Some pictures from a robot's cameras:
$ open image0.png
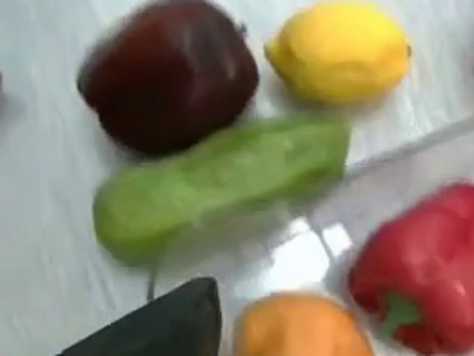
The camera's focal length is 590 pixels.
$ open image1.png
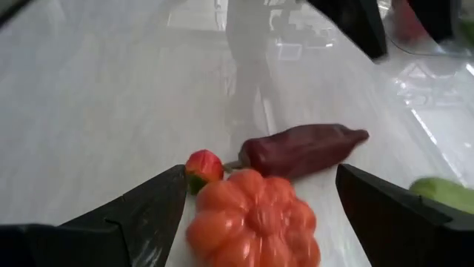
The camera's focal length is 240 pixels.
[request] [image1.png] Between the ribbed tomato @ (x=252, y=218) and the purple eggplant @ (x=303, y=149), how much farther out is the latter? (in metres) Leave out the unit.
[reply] 0.069
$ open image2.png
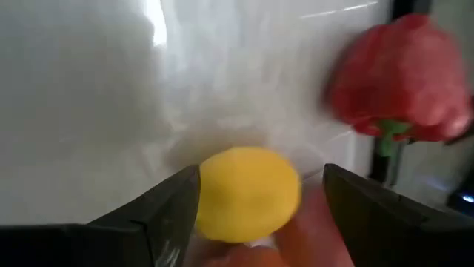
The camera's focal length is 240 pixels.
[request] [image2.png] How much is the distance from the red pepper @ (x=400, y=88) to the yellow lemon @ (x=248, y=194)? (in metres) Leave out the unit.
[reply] 0.101
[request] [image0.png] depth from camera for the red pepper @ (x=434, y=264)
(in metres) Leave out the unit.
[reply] 0.232
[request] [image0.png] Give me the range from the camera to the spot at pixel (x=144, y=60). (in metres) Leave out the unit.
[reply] 0.263
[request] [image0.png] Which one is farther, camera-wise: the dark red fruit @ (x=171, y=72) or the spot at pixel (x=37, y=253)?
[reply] spot at pixel (x=37, y=253)
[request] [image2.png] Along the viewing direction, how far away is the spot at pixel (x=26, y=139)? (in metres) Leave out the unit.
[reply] 0.104
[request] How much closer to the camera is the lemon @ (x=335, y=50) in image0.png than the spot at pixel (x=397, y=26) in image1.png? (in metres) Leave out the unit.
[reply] 0.108
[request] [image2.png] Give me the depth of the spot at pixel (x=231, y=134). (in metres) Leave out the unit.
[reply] 0.148
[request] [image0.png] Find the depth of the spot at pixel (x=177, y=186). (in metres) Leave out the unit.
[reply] 0.267
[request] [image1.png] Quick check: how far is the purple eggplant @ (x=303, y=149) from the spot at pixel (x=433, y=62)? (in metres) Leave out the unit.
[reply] 0.335
